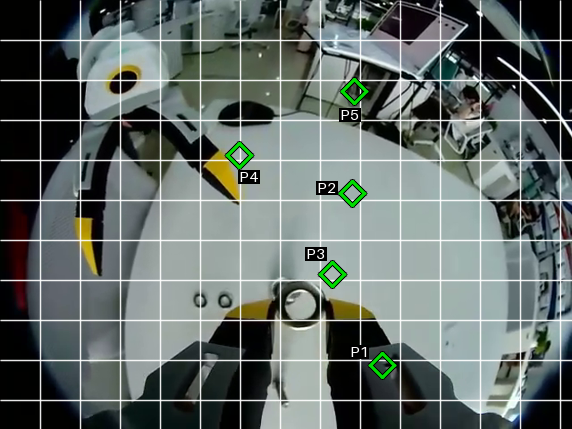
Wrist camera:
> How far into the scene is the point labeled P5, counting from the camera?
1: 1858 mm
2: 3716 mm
1
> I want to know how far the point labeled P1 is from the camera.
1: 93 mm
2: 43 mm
2
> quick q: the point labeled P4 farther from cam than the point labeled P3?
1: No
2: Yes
2
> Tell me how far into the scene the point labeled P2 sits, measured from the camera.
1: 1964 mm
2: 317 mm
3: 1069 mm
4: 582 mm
2
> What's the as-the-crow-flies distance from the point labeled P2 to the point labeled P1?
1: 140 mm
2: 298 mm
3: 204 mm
2
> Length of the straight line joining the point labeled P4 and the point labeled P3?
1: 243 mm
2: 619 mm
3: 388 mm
1
